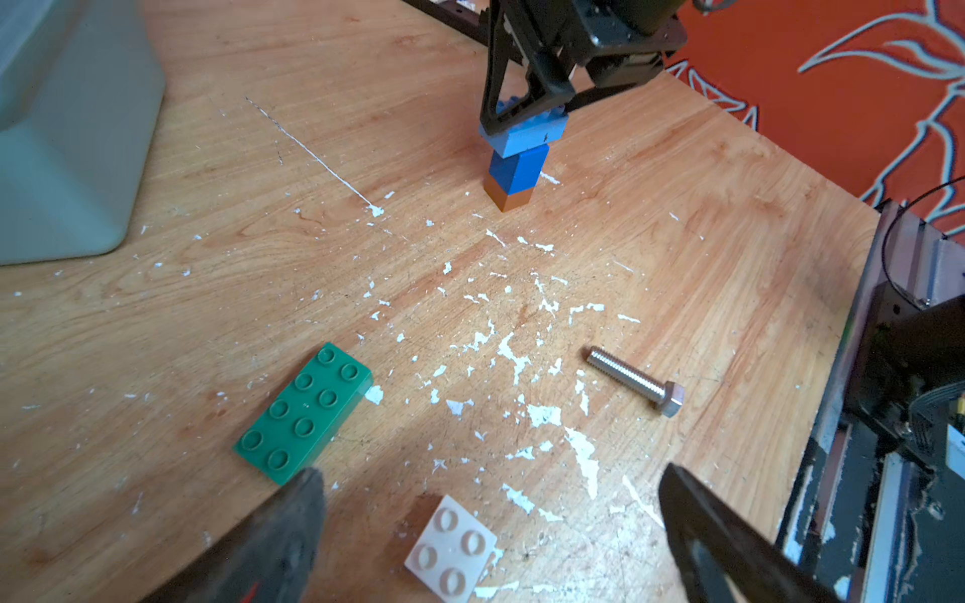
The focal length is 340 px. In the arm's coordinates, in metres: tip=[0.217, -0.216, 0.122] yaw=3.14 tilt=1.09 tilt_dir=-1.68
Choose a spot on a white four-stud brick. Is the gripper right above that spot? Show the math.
White four-stud brick: at (452, 547)
Going straight down, the gripper lands at: (453, 507)
Offset right in the picture ≈ 0.000 m
Offset up in the picture ≈ -0.015 m
Picture right, in the arm's axes = (cos(yaw), sin(yaw)) = (cos(3.14), sin(3.14)) = (-1.000, 0.002)
Picture up, in the arm's axes = (-sin(yaw), cos(yaw)) = (-0.002, -1.000)
Move = offset right · picture right + offset up · picture up = 0.000 · (-1.000, 0.002) + (-0.015) · (-0.002, -1.000) = (0.000, 0.015) m
Goal = tip + move = (0.217, -0.216) + (0.000, 0.015) = (0.217, -0.201) m
Distance to move = √(0.000² + 0.015²) = 0.015 m
Lined up (within 0.02 m)? 0.015 < 0.02, so yes
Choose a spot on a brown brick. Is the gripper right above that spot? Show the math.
Brown brick: at (511, 201)
Going straight down, the gripper lands at: (453, 507)
Offset right in the picture ≈ 0.041 m
Offset up in the picture ≈ 0.222 m
Picture right, in the arm's axes = (cos(yaw), sin(yaw)) = (cos(3.14), sin(3.14)) = (-1.000, 0.002)
Picture up, in the arm's axes = (-sin(yaw), cos(yaw)) = (-0.002, -1.000)
Move = offset right · picture right + offset up · picture up = 0.041 · (-1.000, 0.002) + 0.222 · (-0.002, -1.000) = (-0.041, -0.222) m
Goal = tip + move = (0.217, -0.216) + (-0.041, -0.222) = (0.176, -0.438) m
Distance to move = √((-0.041)² + (-0.222)²) = 0.226 m
Lined up (within 0.02 m)? 0.226 ≥ 0.02, so no
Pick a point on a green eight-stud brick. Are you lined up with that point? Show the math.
Green eight-stud brick: at (304, 412)
Going straight down, the gripper lands at: (453, 507)
Offset right in the picture ≈ -0.080 m
Offset up in the picture ≈ 0.040 m
Picture right, in the arm's axes = (cos(yaw), sin(yaw)) = (cos(3.14), sin(3.14)) = (-1.000, 0.002)
Picture up, in the arm's axes = (-sin(yaw), cos(yaw)) = (-0.002, -1.000)
Move = offset right · picture right + offset up · picture up = -0.080 · (-1.000, 0.002) + 0.040 · (-0.002, -1.000) = (0.080, -0.040) m
Goal = tip + move = (0.217, -0.216) + (0.080, -0.040) = (0.297, -0.256) m
Distance to move = √(0.080² + (-0.040)²) = 0.089 m
Lined up (within 0.02 m)? 0.089 ≥ 0.02, so no
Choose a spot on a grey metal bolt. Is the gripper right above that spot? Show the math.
Grey metal bolt: at (634, 382)
Going straight down, the gripper lands at: (453, 507)
Offset right in the picture ≈ 0.122 m
Offset up in the picture ≈ 0.072 m
Picture right, in the arm's axes = (cos(yaw), sin(yaw)) = (cos(3.14), sin(3.14)) = (-1.000, 0.002)
Picture up, in the arm's axes = (-sin(yaw), cos(yaw)) = (-0.002, -1.000)
Move = offset right · picture right + offset up · picture up = 0.122 · (-1.000, 0.002) + 0.072 · (-0.002, -1.000) = (-0.122, -0.072) m
Goal = tip + move = (0.217, -0.216) + (-0.122, -0.072) = (0.095, -0.288) m
Distance to move = √((-0.122)² + (-0.072)²) = 0.142 m
Lined up (within 0.02 m)? 0.142 ≥ 0.02, so no
